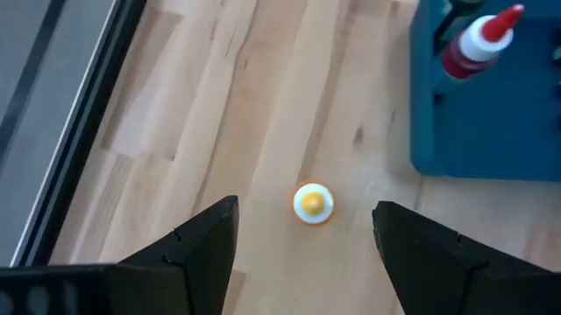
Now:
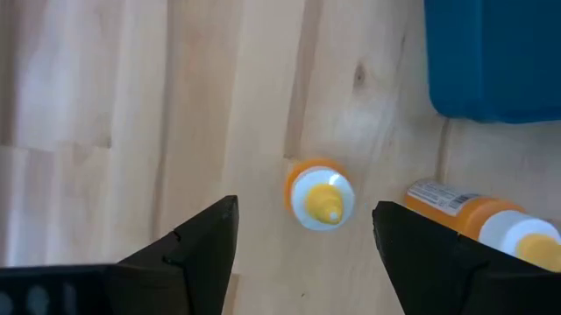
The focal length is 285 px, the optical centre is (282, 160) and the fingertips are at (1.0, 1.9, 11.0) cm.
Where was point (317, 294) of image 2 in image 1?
[310, 301]
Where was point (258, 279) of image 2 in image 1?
[260, 282]
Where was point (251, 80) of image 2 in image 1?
[280, 127]
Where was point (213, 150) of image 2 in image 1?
[245, 173]
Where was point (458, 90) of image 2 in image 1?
[422, 152]
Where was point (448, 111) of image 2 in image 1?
[419, 168]
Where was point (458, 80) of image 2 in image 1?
[422, 145]
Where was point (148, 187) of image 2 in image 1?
[192, 194]
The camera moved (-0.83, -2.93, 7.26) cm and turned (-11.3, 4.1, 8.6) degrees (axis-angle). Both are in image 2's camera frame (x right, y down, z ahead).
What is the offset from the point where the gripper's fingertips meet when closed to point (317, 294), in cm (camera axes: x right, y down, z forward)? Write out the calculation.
Same point in image 1: (310, 301)
Lens distortion: small
Corrected for the turn = (310, 301) rotated by (11.3, -4.1, -8.6) degrees = (303, 232)
Parallax in y = 232 - 294 = -62 px
Pixels from centre = 232 - 160 = 72 px
Depth = (focal length × move down - pixels from centre × move ahead) / parallax = (285 × (-2.93) - 72 × 7.26) / (-62) = (-835.05 - 522.72) / (-62) = -1357.77 / (-62) = 21.9 cm
Right of the camera = (x - centre x) × depth / focal length = (317 - 282) × 21.9 / 285 = 2.7 cm
Down from the camera = (y - centre y) × depth / focal length = (294 - 160) × 21.9 / 285 = 10.3 cm
From the fingertips = (right, down, depth) - fingertips = (2.7, 10.3, 21.9) - (1.0, 1.9, 11.0) = (1.7, 8.4, 10.9) cm
Would closing now pinch that exact spot? no
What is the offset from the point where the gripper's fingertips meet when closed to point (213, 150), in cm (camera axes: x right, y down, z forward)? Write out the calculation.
Same point in image 1: (245, 173)
Lens distortion: small
Corrected for the turn = (245, 173) rotated by (11.3, -4.1, -8.6) degrees = (222, 124)
Parallax in y = 124 - 150 = -26 px
Pixels from centre = 124 - 160 = -36 px
Depth = (focal length × move down - pixels from centre × move ahead) / parallax = (285 × (-2.93) - (-36) × 7.26) / (-26) = (-835.05 - (-261.36)) / (-26) = -573.69 / (-26) = 22.1 cm
Right of the camera = (x - centre x) × depth / focal length = (213 - 282) × 22.1 / 285 = -5.4 cm
Down from the camera = (y - centre y) × depth / focal length = (150 - 160) × 22.1 / 285 = -0.8 cm
From the fingertips = (right, down, depth) - fingertips = (-5.4, -0.8, 22.1) - (1.0, 1.9, 11.0) = (-6.4, -2.7, 11.1) cm
Would closing now pinch that exact spot? no
